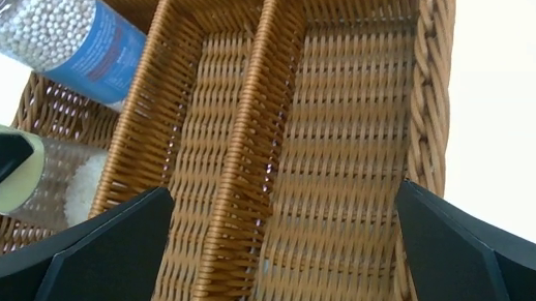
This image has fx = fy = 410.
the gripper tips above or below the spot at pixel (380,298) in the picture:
above
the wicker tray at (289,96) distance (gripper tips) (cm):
13
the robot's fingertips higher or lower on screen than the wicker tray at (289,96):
lower
